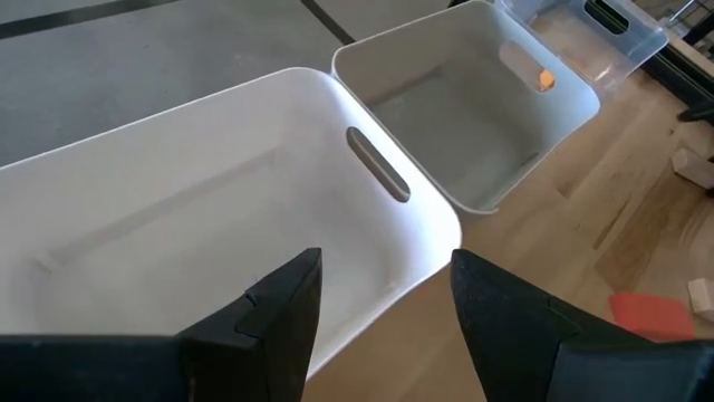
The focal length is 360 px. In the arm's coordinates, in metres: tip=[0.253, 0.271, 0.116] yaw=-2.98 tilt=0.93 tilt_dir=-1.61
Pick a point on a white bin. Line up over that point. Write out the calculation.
White bin: pixel (167, 223)
Going straight down, the gripper lands at: (324, 342)
Gap right in the image: about -0.100 m
Gap up in the image: about 0.063 m
Image right, in the arm's axes = (cos(yaw), sin(yaw)) = (cos(-2.98), sin(-2.98)) = (-0.987, -0.161)
Image up, in the arm's axes = (-sin(yaw), cos(yaw)) = (0.161, -0.987)
Move = gap right * image right + gap up * image up = -0.100 * (-0.987, -0.161) + 0.063 * (0.161, -0.987) = (0.109, -0.046) m
Target = tip + move = (0.253, 0.271) + (0.109, -0.046) = (0.362, 0.225) m
Distance to move = sqrt(0.109^2 + (-0.046)^2) = 0.118 m
Lined up before moving (within 0.02 m)? 0.118 >= 0.02, so no
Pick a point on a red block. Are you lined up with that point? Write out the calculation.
Red block: pixel (654, 316)
Going straight down, the gripper lands at: (324, 342)
Gap right in the image: about 0.259 m
Gap up in the image: about 0.031 m
Image right, in the arm's axes = (cos(yaw), sin(yaw)) = (cos(-2.98), sin(-2.98)) = (-0.987, -0.161)
Image up, in the arm's axes = (-sin(yaw), cos(yaw)) = (0.161, -0.987)
Move = gap right * image right + gap up * image up = 0.259 * (-0.987, -0.161) + 0.031 * (0.161, -0.987) = (-0.251, -0.072) m
Target = tip + move = (0.253, 0.271) + (-0.251, -0.072) = (0.002, 0.199) m
Distance to move = sqrt((-0.251)^2 + (-0.072)^2) = 0.261 m
Lined up (within 0.02 m)? 0.261 >= 0.02, so no
